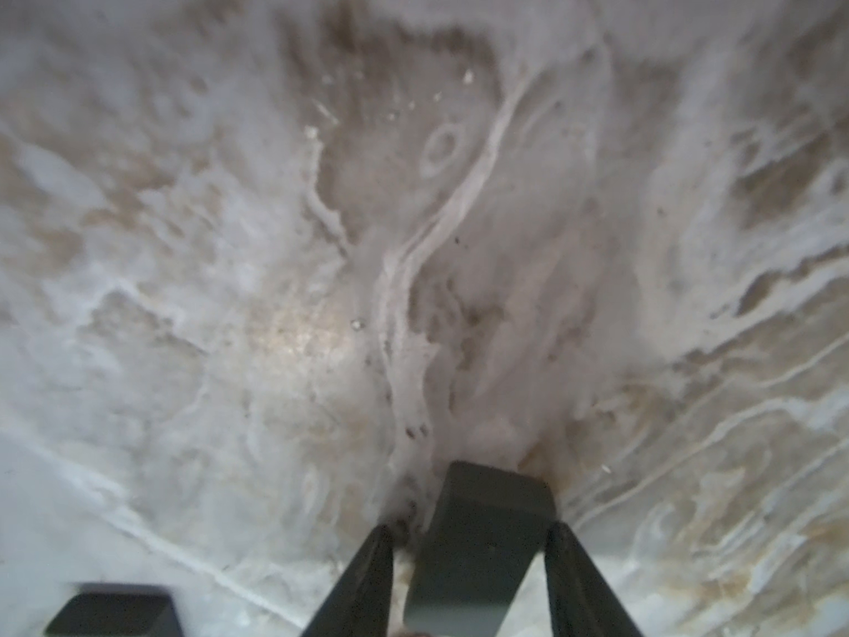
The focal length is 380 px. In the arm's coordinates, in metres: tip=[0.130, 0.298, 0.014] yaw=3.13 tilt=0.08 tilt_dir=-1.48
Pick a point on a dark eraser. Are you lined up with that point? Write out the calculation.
Dark eraser: pixel (477, 576)
Spot straight below the gripper: (474, 545)
Offset right in the image ≈ 0.001 m
Offset up in the image ≈ 0.001 m
Image right, in the arm's axes = (cos(yaw), sin(yaw)) = (cos(3.13), sin(3.13)) = (-1.000, 0.012)
Image up, in the arm's axes = (-sin(yaw), cos(yaw)) = (-0.012, -1.000)
Move = offset right × image right + offset up × image up = 0.001 × (-1.000, 0.012) + 0.001 × (-0.012, -1.000) = (-0.001, -0.001) m
Goal = tip + move = (0.130, 0.298) + (-0.001, -0.001) = (0.129, 0.297) m
Length of the move = √((-0.001)² + (-0.001)²) = 0.001 m
Lined up (within 0.02 m)? 0.001 < 0.02, so yes
